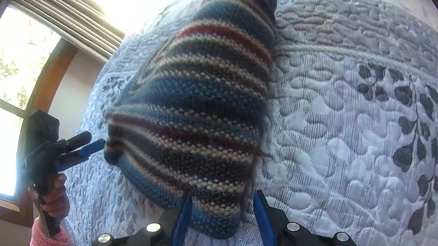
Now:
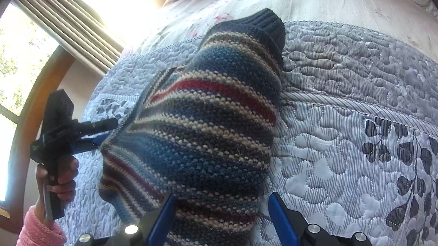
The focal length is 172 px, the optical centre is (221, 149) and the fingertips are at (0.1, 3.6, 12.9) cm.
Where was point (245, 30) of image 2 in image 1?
out of view
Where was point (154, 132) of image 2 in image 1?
[156, 76]
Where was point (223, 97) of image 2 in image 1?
[218, 36]
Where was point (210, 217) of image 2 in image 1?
[208, 145]
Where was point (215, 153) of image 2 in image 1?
[212, 79]
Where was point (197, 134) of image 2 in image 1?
[196, 65]
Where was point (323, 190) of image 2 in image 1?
[322, 125]
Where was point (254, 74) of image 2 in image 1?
[246, 21]
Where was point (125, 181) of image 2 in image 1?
[129, 134]
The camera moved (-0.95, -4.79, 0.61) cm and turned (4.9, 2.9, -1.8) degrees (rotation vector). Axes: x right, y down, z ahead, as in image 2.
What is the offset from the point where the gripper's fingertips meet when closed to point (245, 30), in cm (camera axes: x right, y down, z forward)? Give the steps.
Match in image 1: out of view, so can't triangulate
Depth by eye ≈ 14.5 cm
Right of the camera ≈ 2.5 cm
Down from the camera ≈ -12.4 cm
From the fingertips = (right, down, depth) - fingertips = (2.5, -12.4, 14.5) - (0.1, 3.6, 12.9) = (2.4, -16.0, 1.6) cm
Between the fingers? no
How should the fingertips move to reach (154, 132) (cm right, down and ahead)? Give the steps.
Match in image 1: (156, 76)
Lens distortion: too large to triangulate
Depth by eye ≈ 14.8 cm
Right of the camera ≈ -6.2 cm
Down from the camera ≈ -1.6 cm
From the fingertips = (right, down, depth) - fingertips = (-6.2, -1.6, 14.8) - (0.1, 3.6, 12.9) = (-6.3, -5.2, 1.9) cm
Between the fingers? no
